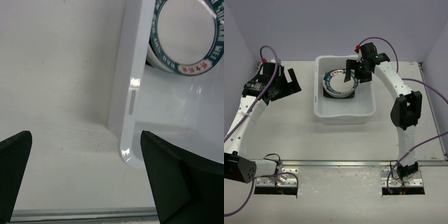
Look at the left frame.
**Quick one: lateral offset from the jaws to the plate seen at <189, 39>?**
right by 22.3 cm

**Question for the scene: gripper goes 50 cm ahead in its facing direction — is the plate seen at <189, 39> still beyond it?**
no

